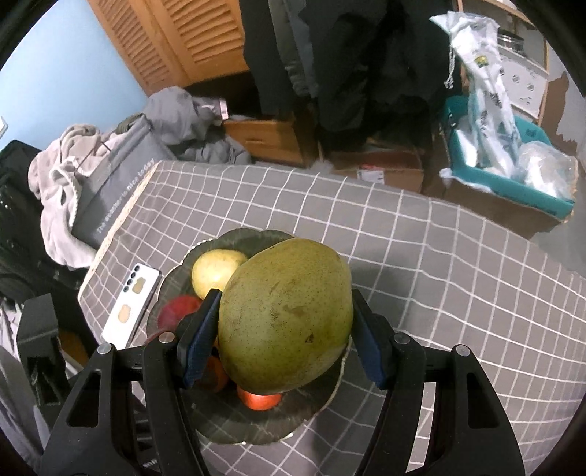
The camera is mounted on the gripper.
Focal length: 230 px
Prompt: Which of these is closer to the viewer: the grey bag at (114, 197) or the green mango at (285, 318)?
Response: the green mango

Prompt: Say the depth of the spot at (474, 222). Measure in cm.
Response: 20.2 centimetres

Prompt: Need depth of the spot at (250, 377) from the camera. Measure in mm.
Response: 84 millimetres

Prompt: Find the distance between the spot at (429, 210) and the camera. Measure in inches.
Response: 9.0 inches

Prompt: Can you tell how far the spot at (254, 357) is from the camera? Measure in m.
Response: 0.083 metres

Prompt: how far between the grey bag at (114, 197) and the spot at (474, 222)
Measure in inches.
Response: 26.6 inches

